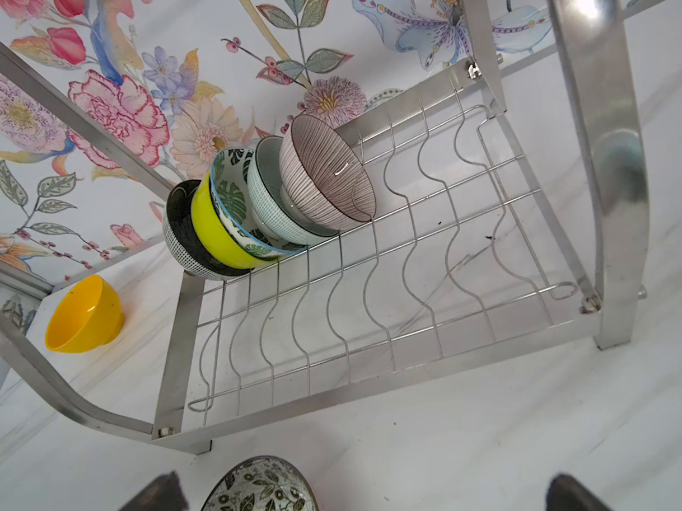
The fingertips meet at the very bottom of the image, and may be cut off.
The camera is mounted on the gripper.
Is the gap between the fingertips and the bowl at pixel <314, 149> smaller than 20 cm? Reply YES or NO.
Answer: NO
